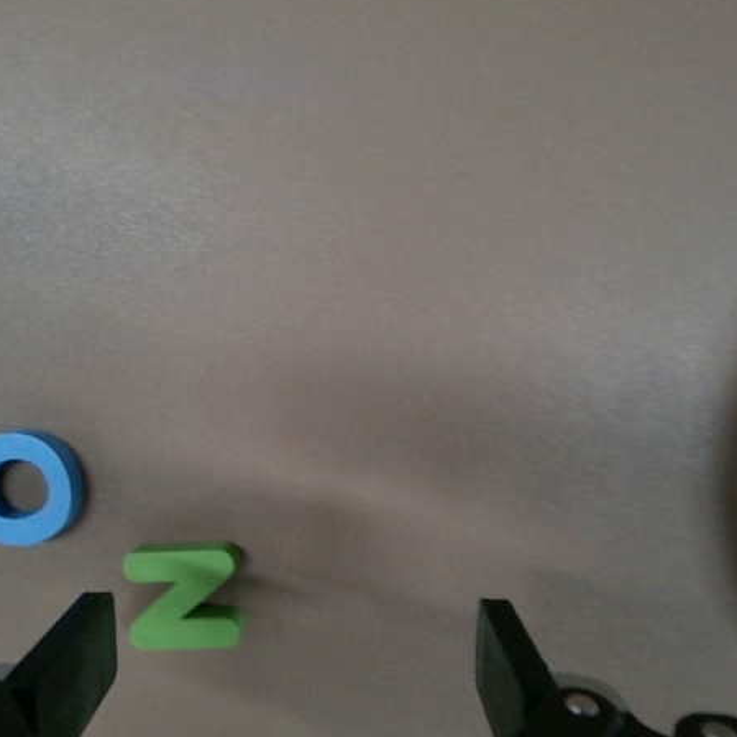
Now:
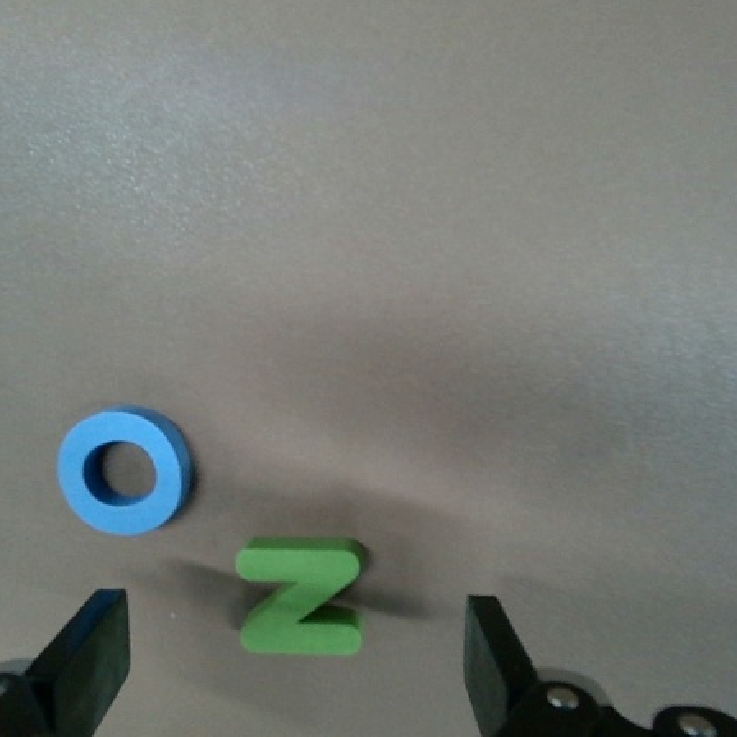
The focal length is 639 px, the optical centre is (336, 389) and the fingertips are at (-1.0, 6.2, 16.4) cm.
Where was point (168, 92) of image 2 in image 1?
[53, 156]
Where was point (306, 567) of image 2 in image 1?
[186, 567]
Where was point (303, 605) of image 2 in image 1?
[184, 603]
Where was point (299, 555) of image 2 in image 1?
[180, 557]
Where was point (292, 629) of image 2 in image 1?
[176, 626]
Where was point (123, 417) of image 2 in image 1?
[20, 438]
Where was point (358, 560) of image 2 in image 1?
[233, 560]
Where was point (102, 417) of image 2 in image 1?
[0, 439]
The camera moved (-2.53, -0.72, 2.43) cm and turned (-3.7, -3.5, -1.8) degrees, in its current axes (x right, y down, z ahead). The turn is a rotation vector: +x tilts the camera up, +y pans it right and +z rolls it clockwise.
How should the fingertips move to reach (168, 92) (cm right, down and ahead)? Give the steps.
In image 1: (53, 156)
Lens distortion: small
Without the rotation = (53, 156) rotated by (3.7, 3.5, 1.8) degrees = (100, 106)
Disparity in x = 100 - 168 = -68 px
Pixels from centre = 100 - 336 = -236 px
Depth = (focal length · move right - pixels from centre · move ahead) / disparity = (639 · (-2.53) - (-236) · 2.43) / (-68) = (-1616.67 - (-573.48)) / (-68) = -1043.19 / (-68) = 15.3 cm
Right of the camera = (x - centre x) · depth / focal length = (168 - 336) · 15.3 / 639 = -4.0 cm
Down from the camera = (y - centre y) · depth / focal length = (92 - 389) · 15.3 / 639 = -7.1 cm
Offset = (right, down, depth) - fingertips = (-4.0, -7.1, 15.3) - (-1.0, 6.2, 16.4) = (-3.0, -13.3, -1.1) cm
Between the fingers? no
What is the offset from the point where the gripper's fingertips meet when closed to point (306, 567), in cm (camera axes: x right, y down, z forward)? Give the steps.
In image 1: (186, 567)
Lens distortion: small
Without the rotation = (186, 567) rotated by (3.7, 3.5, 1.8) degrees = (224, 517)
Disparity in x = 224 - 306 = -82 px
Pixels from centre = 224 - 336 = -112 px
Depth = (focal length · move right - pixels from centre · move ahead) / disparity = (639 · (-2.53) - (-112) · 2.43) / (-82) = (-1616.67 - (-272.16)) / (-82) = -1344.51 / (-82) = 16.4 cm
Right of the camera = (x - centre x) · depth / focal length = (306 - 336) · 16.4 / 639 = -0.8 cm
Down from the camera = (y - centre y) · depth / focal length = (567 - 389) · 16.4 / 639 = 4.6 cm
Offset = (right, down, depth) - fingertips = (-0.8, 4.6, 16.4) - (-1.0, 6.2, 16.4) = (0.2, -1.6, 0.0) cm
Between the fingers? maybe
